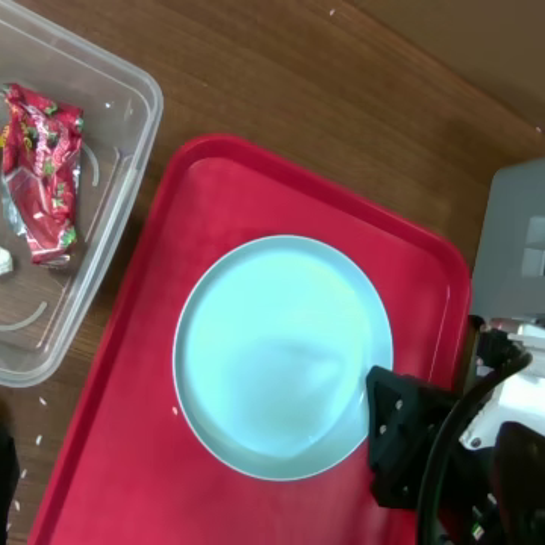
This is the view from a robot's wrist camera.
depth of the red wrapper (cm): 32.9
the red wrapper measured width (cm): 4.5
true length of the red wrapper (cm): 10.9
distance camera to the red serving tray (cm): 34.4
